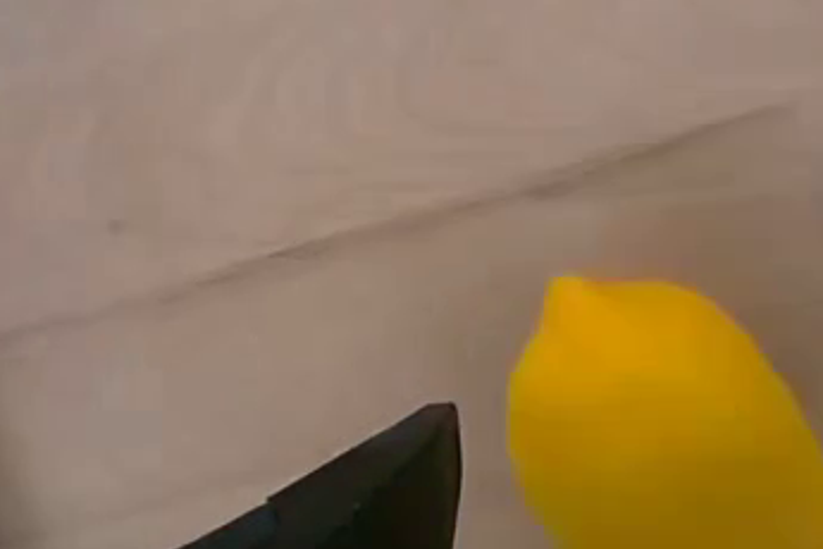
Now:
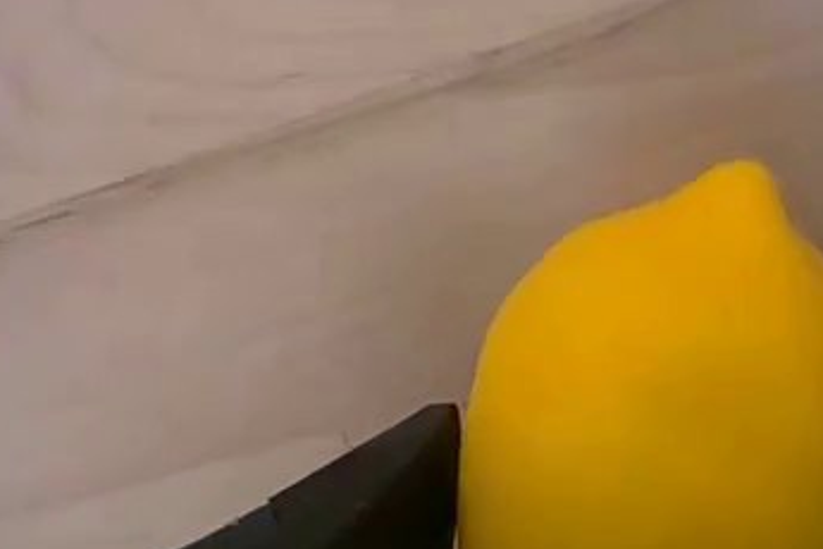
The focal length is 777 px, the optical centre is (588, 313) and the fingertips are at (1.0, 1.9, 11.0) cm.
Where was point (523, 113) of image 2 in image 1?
[567, 214]
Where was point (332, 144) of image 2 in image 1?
[433, 231]
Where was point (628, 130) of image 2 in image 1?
[639, 229]
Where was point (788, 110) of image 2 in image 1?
[748, 219]
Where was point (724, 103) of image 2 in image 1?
[705, 213]
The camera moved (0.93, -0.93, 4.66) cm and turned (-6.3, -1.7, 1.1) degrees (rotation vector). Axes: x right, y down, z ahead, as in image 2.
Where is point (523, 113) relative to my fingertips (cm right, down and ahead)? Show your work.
Same point in image 1: (567, 214)
Lens distortion: small
Without the rotation = (567, 214) rotated by (6.3, 1.7, -1.1) degrees = (587, 126)
Shift in x = 587 − 523 = 64 px
Pixels from centre = 587 − 588 = -1 px
Depth = (focal length × move right − pixels from centre × move ahead) / shift = (777 × 0.93 − (-1) × 4.66) / 64 = (722.61 − (-4.66)) / 64 = 727.27 / 64 = 11.4 cm
Right of the camera = (x − centre x) × depth / focal length = (523 − 588) × 11.4 / 777 = -1.0 cm
Down from the camera = (y − centre y) × depth / focal length = (113 − 313) × 11.4 / 777 = -2.9 cm
From the fingertips = (right, down, depth) − fingertips = (-1.0, -2.9, 11.4) − (1.0, 1.9, 11.0) = (-2.0, -4.8, 0.4) cm
Is that point where the fingertips would close? no
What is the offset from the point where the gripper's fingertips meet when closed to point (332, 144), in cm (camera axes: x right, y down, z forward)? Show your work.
Same point in image 1: (433, 231)
Lens distortion: small
Without the rotation = (433, 231) rotated by (6.3, 1.7, -1.1) degrees = (452, 147)
Shift in x = 452 − 332 = 120 px
Pixels from centre = 452 − 588 = -136 px
Depth = (focal length × move right − pixels from centre × move ahead) / shift = (777 × 0.93 − (-136) × 4.66) / 120 = (722.61 − (-633.76)) / 120 = 1356.37 / 120 = 11.3 cm
Right of the camera = (x − centre x) × depth / focal length = (332 − 588) × 11.3 / 777 = -3.7 cm
Down from the camera = (y − centre y) × depth / focal length = (144 − 313) × 11.3 / 777 = -2.5 cm
From the fingertips = (right, down, depth) − fingertips = (-3.7, -2.5, 11.3) − (1.0, 1.9, 11.0) = (-4.7, -4.4, 0.3) cm
Is that point where the fingertips would close? no
